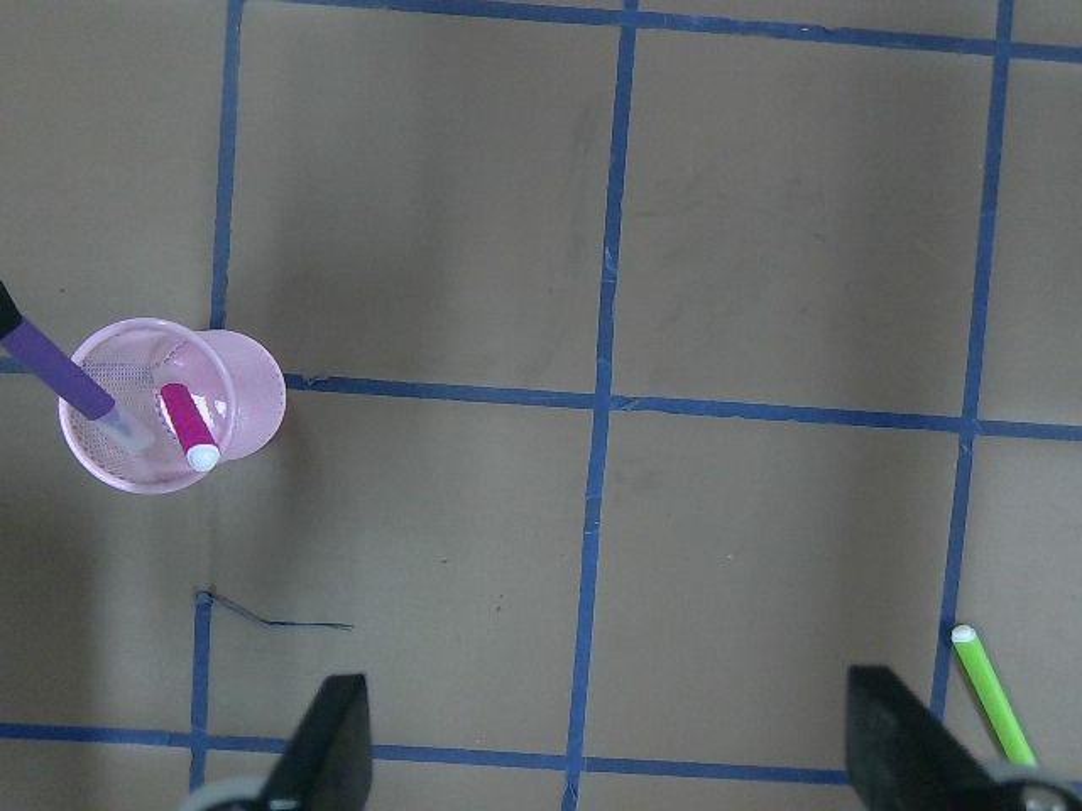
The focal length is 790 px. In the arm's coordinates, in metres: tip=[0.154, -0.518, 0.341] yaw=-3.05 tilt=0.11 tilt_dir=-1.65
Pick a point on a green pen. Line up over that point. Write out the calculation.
Green pen: at (967, 642)
Going straight down, the gripper lands at: (555, 495)
Gap right in the picture ≈ 0.263 m
Gap up in the picture ≈ -0.100 m
Picture right, in the arm's axes = (cos(yaw), sin(yaw)) = (cos(-3.05), sin(-3.05)) = (-0.996, -0.091)
Picture up, in the arm's axes = (-sin(yaw), cos(yaw)) = (0.091, -0.996)
Move = gap right × picture right + gap up × picture up = 0.263 × (-0.996, -0.091) + (-0.100) × (0.091, -0.996) = (-0.271, 0.076) m
Goal = tip + move = (0.154, -0.518) + (-0.271, 0.076) = (-0.117, -0.442) m
Distance to move = √((-0.271)² + 0.076²) = 0.281 m
Lined up already (within 0.02 m)? 0.281 ≥ 0.02, so no
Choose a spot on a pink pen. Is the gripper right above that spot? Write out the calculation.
Pink pen: at (200, 448)
Going straight down, the gripper lands at: (555, 495)
Gap right in the picture ≈ -0.178 m
Gap up in the picture ≈ 0.040 m
Picture right, in the arm's axes = (cos(yaw), sin(yaw)) = (cos(-3.05), sin(-3.05)) = (-0.996, -0.091)
Picture up, in the arm's axes = (-sin(yaw), cos(yaw)) = (0.091, -0.996)
Move = gap right × picture right + gap up × picture up = -0.178 × (-0.996, -0.091) + 0.040 × (0.091, -0.996) = (0.181, -0.024) m
Goal = tip + move = (0.154, -0.518) + (0.181, -0.024) = (0.335, -0.542) m
Distance to move = √(0.181² + (-0.024)²) = 0.183 m
Lined up (within 0.02 m)? 0.183 ≥ 0.02, so no
